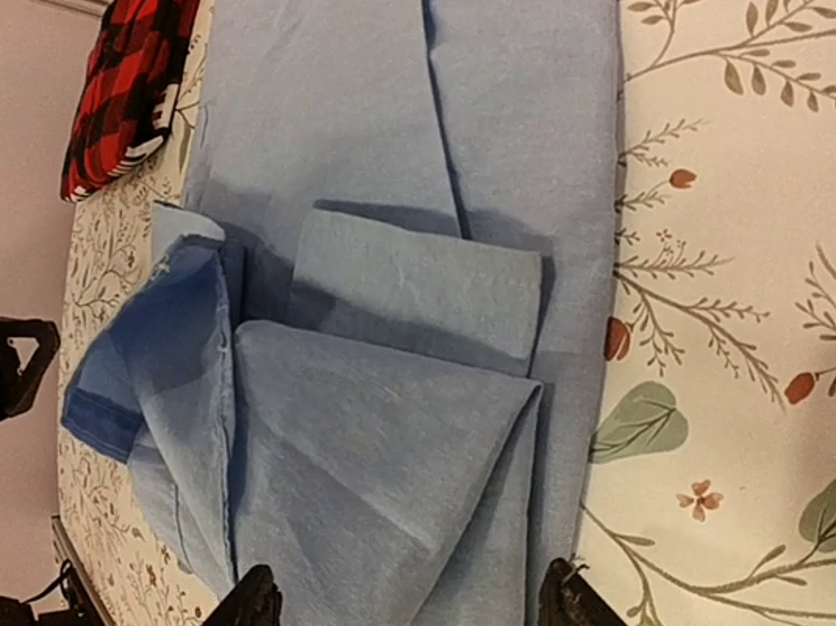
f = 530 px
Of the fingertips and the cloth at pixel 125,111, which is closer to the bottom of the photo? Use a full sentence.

The fingertips are closer to the bottom edge than the cloth at pixel 125,111.

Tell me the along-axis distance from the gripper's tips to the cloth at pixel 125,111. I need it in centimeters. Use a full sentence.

Depth-wise, along the approach, the cloth at pixel 125,111 lies in front of the fingers by 31.6 cm.

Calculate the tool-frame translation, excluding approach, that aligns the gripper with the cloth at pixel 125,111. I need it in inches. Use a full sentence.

The alignment correction needed for the cloth at pixel 125,111 in gripper coordinates is 8.2 in to the left and 3.1 in up.

